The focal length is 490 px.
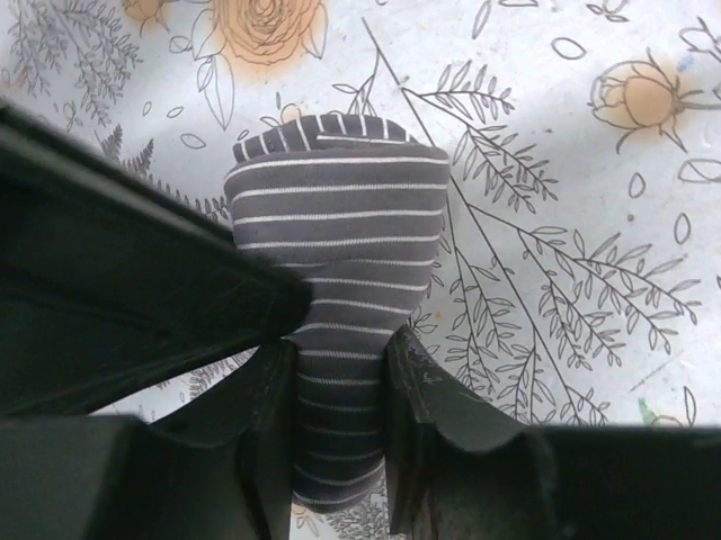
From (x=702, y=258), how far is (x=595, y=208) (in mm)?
28

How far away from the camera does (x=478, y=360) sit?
0.511 ft

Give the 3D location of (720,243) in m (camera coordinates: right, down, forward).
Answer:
(0.090, -0.007, 0.121)

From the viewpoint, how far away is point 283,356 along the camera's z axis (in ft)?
0.353

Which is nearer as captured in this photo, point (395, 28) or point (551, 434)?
point (551, 434)

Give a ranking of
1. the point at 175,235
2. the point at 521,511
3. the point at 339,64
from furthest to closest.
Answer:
the point at 339,64
the point at 175,235
the point at 521,511

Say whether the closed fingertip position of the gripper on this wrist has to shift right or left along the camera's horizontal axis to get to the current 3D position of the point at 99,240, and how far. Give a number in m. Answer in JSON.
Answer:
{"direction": "left", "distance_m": 0.047}

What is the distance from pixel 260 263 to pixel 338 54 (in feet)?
0.256

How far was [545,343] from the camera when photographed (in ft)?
0.477

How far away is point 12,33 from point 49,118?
1.59 inches

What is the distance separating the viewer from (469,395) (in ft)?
0.292

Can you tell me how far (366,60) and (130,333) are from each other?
104 mm

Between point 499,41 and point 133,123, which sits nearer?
point 499,41

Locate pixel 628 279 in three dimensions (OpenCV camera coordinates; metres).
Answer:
(0.073, 0.003, 0.132)

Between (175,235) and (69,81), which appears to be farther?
(69,81)

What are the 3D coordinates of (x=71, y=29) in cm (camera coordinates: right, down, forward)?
(-12.1, -10.0, 20.0)

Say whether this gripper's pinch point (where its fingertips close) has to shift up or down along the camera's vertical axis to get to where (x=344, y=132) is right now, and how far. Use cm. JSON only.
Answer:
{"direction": "up", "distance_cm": 5.5}

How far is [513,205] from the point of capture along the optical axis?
5.52 inches

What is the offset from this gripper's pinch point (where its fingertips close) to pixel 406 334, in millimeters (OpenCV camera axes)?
(15, -3, -23)

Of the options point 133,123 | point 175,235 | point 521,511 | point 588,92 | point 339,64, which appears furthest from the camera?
point 133,123

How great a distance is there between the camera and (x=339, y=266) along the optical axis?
0.393 feet

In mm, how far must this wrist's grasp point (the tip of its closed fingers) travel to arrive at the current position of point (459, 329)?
36

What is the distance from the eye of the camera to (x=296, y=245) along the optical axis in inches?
4.65

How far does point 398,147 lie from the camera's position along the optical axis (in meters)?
0.118

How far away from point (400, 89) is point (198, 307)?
0.289 feet

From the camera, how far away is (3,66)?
0.224 meters

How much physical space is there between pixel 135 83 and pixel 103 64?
0.064ft
